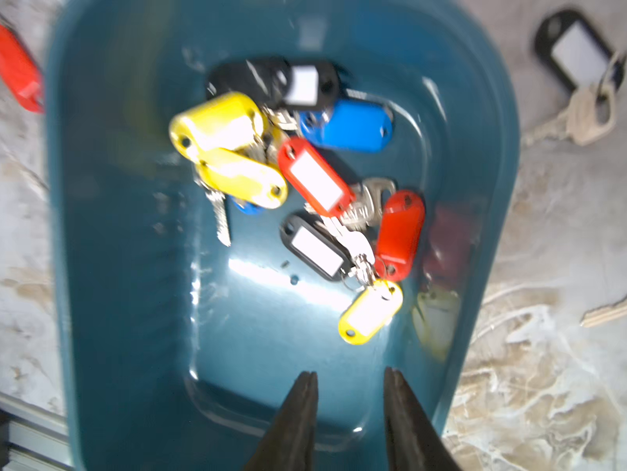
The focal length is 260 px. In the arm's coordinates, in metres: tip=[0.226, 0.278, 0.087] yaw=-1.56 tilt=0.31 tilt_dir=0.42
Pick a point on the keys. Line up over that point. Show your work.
Keys: pixel (306, 183)
Where the gripper would land: (366, 303)
Gap right in the image: about -0.032 m
Gap up in the image: about 0.066 m
Image right, in the arm's axes = (cos(yaw), sin(yaw)) = (cos(-1.56), sin(-1.56)) = (0.011, -1.000)
Image up, in the arm's axes = (-sin(yaw), cos(yaw)) = (1.000, 0.011)
Move = gap right * image right + gap up * image up = -0.032 * (0.011, -1.000) + 0.066 * (1.000, 0.011) = (0.066, 0.033) m
Goal = tip + move = (0.226, 0.278) + (0.066, 0.033) = (0.292, 0.311) m
Distance to move = sqrt(0.066^2 + 0.033^2) = 0.074 m
Lined up before the move (within 0.02 m)? 0.074 >= 0.02, so no
